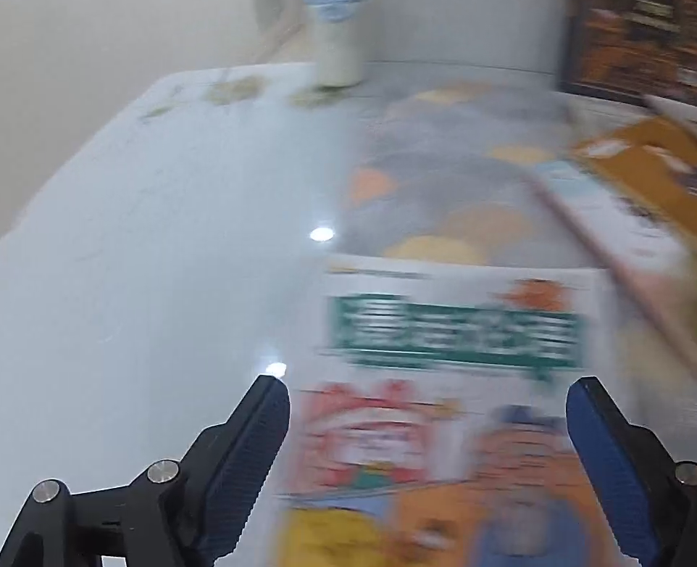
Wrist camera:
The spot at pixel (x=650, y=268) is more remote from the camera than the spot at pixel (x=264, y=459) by 0.12 m.
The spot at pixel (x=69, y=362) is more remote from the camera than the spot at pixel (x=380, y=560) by 0.09 m.
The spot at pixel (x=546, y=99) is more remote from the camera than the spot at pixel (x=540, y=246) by 0.17 m.
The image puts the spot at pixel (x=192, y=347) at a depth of 0.23 m.
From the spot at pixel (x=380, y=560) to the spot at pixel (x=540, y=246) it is 0.20 m.
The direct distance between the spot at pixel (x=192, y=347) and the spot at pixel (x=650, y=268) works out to 0.27 m.
